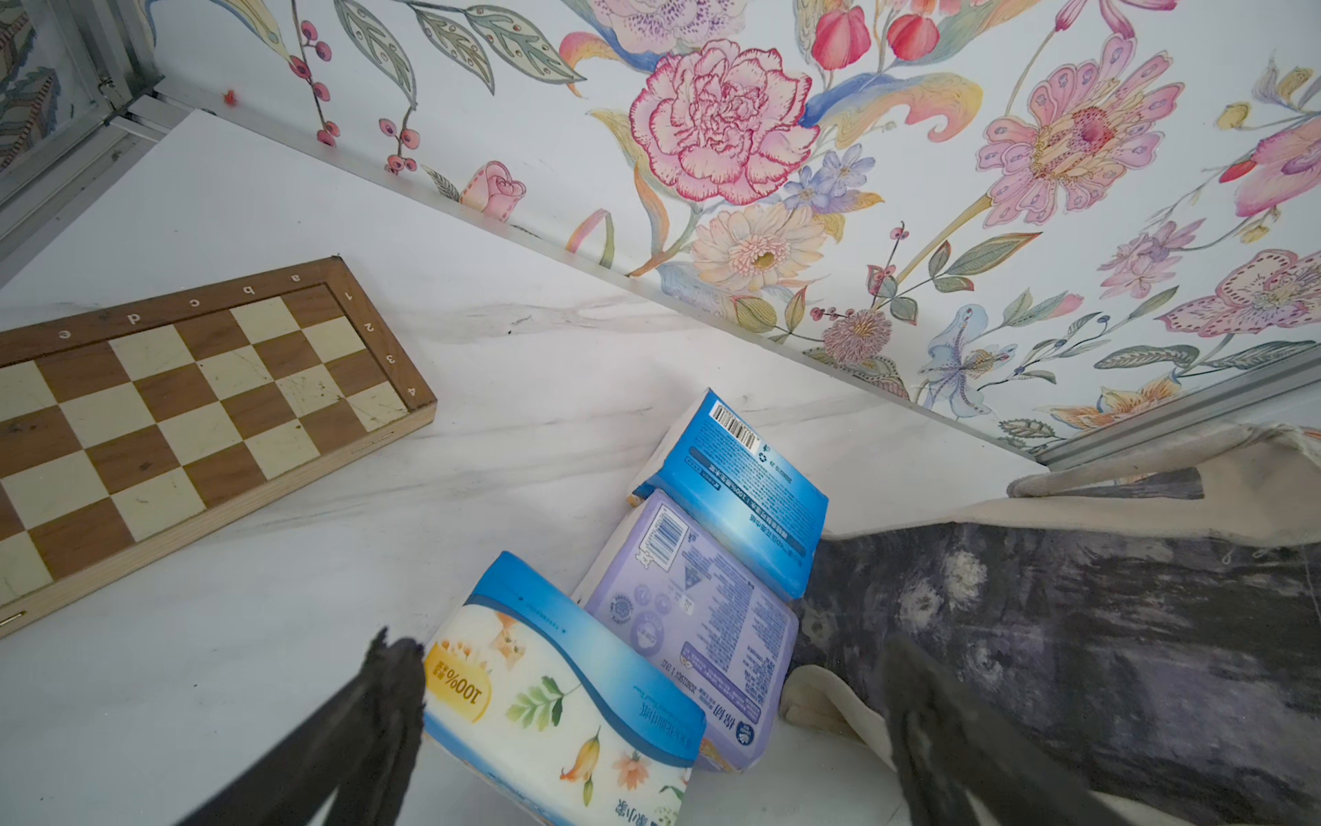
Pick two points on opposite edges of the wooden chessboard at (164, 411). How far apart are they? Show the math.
Actual size: about 12.2 cm
Opposite edges: (112, 307), (222, 525)
Size in the image = sqrt((222 - 112)^2 + (525 - 307)^2) = 244 px
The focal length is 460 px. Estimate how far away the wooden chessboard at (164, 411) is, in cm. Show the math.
Depth = focal length * actual size / size in the image = 460 * 12.2 / 244 = 23.0 cm
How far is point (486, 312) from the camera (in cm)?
38.6
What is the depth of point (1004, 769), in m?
0.063
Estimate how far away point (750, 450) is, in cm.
35.8
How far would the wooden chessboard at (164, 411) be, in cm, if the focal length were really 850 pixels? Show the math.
Depth = focal length * actual size / size in the image = 850 * 12.2 / 244 = 42.5 cm
